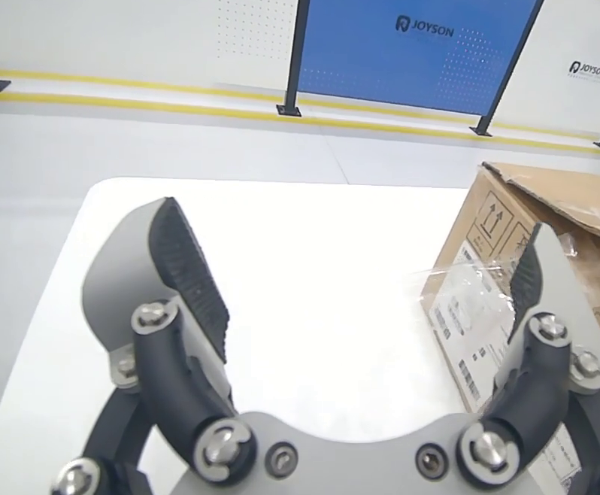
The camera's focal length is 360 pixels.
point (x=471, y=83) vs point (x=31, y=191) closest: point (x=31, y=191)
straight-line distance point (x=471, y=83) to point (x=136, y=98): 206cm
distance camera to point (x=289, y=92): 210cm
